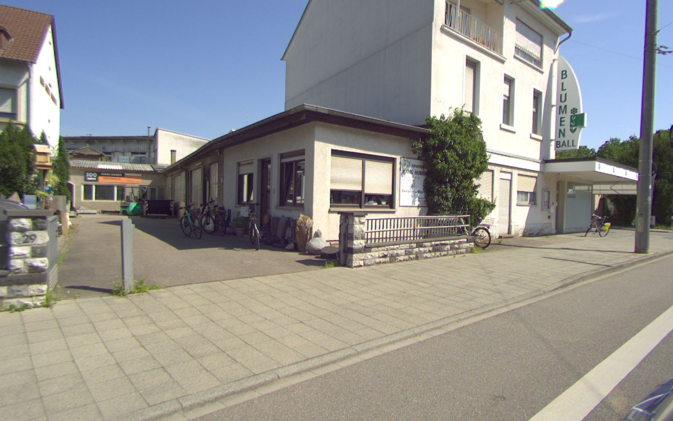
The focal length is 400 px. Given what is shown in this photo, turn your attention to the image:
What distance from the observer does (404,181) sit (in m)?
12.6

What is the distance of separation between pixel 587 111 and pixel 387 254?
51.1ft

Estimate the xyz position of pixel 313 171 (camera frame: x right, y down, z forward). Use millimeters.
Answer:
(-581, -967, 10314)

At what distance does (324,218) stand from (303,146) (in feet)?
8.16

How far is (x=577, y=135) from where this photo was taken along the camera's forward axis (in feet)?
64.4

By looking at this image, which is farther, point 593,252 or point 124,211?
point 124,211

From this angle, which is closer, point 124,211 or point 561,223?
point 561,223

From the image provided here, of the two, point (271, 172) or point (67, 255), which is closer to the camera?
point (67, 255)

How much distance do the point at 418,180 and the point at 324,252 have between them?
5.77 m

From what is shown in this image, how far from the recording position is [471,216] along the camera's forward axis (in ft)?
41.9

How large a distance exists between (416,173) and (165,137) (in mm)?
31091

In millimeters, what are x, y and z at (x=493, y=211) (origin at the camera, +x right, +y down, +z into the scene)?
(6339, 36, 16556)

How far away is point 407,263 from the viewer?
9366 millimetres

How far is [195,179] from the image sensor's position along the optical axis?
18.9 metres

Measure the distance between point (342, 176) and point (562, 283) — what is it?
5672 millimetres

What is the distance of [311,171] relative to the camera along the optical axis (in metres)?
10.2

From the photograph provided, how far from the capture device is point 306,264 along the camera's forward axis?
8179 millimetres

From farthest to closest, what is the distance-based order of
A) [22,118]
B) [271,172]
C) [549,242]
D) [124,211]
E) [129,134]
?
[129,134] → [124,211] → [22,118] → [549,242] → [271,172]

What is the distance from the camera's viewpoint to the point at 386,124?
1152 cm

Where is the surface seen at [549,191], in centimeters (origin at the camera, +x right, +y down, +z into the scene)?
(1051, -92, 2035)

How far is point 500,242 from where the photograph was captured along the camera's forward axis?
579 inches

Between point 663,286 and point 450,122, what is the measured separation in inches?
288

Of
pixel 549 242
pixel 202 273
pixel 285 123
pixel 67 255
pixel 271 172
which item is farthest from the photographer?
pixel 549 242
